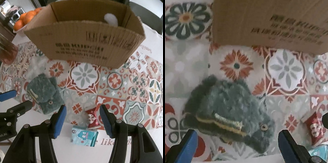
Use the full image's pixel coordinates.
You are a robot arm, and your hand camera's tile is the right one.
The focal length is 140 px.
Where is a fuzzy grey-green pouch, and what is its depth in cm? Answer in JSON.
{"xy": [230, 114], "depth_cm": 16.3}
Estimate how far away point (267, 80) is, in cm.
23.2
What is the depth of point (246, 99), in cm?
18.9
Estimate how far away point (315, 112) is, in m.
0.23
